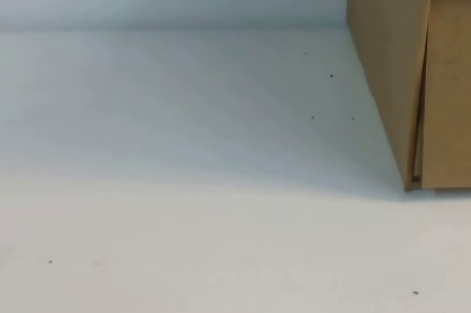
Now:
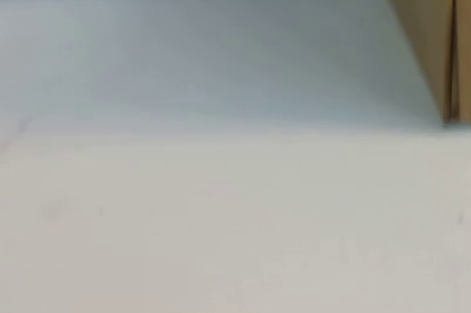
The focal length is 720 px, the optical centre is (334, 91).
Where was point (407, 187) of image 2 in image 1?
[366, 250]
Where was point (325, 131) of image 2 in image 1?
[288, 186]
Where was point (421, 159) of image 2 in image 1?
[382, 222]
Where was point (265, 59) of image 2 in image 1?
[232, 109]
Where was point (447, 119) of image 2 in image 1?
[409, 186]
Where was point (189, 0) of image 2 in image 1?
[160, 43]
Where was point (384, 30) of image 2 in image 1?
[354, 87]
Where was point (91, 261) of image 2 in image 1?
[36, 309]
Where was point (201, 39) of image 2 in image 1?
[169, 84]
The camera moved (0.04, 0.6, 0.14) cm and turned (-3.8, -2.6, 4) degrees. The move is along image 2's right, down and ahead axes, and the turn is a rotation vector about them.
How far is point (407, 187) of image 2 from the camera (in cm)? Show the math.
In image 1: (366, 250)
Lens distortion: small
With the camera's turn undone = (366, 250) rotated by (3.8, 2.6, -4) degrees = (407, 197)
Shift in y = 197 - 187 = 10 px
Pixels from centre = 197 - 91 = 106 px
Depth = (focal length * move down - pixels from centre * move ahead) / shift = (720 * 0.6 - 106 * 0.14) / 10 = (432 - 14.84) / 10 = 417.16 / 10 = 41.7 cm
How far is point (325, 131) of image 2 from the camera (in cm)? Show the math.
In image 1: (288, 186)
Lens distortion: small
With the camera's turn undone = (288, 186) rotated by (3.8, 2.6, -4) degrees = (326, 139)
Shift in y = 139 - 131 = 8 px, too small to triangulate
Depth ≈ 47.2 cm
